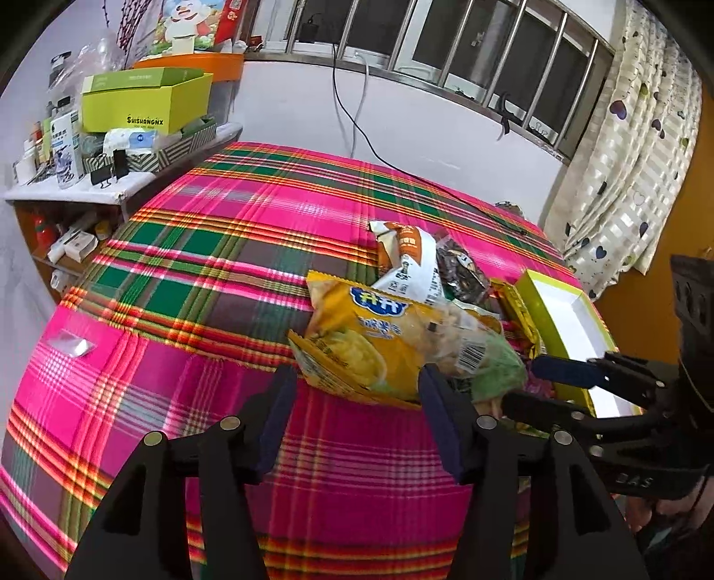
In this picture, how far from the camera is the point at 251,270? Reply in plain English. I'd estimate 9.1 inches.
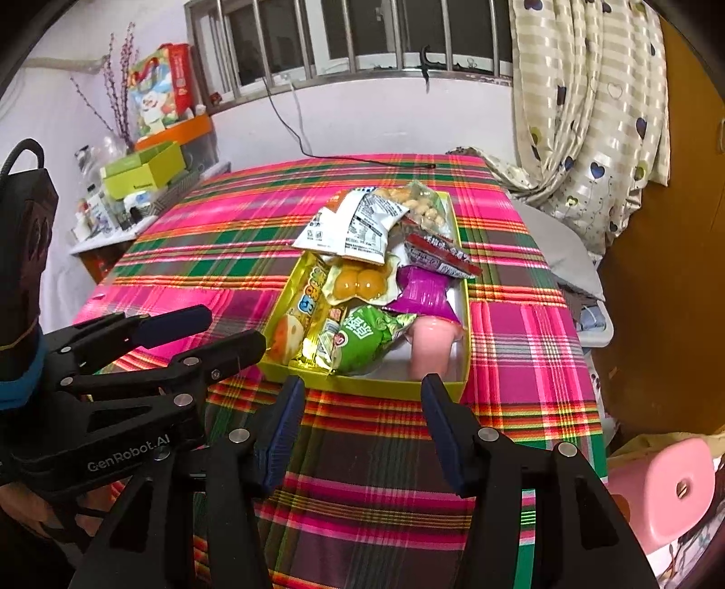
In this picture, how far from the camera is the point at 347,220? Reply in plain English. I'd estimate 8.8 inches.
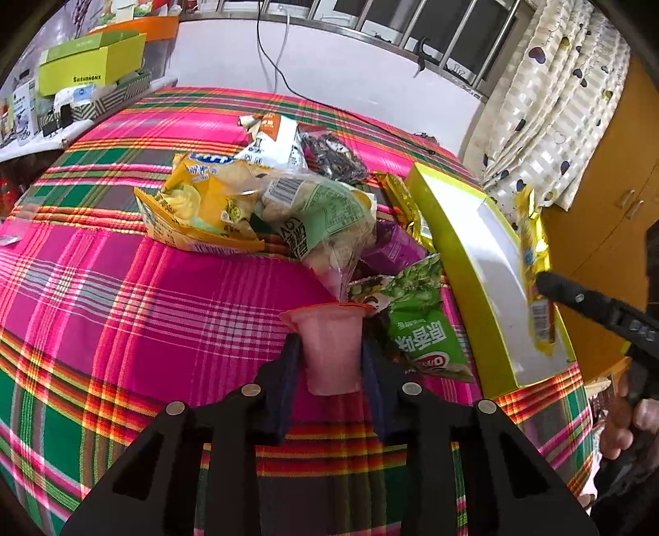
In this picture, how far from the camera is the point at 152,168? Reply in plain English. I'd estimate 7.6 inches.
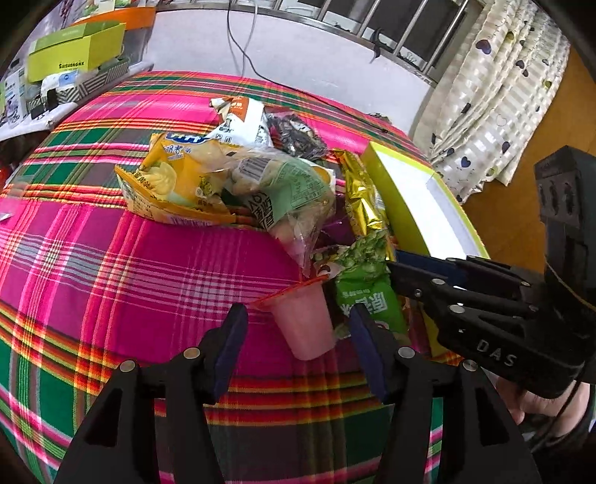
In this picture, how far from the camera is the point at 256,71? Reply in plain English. I'd estimate 22.5 inches.
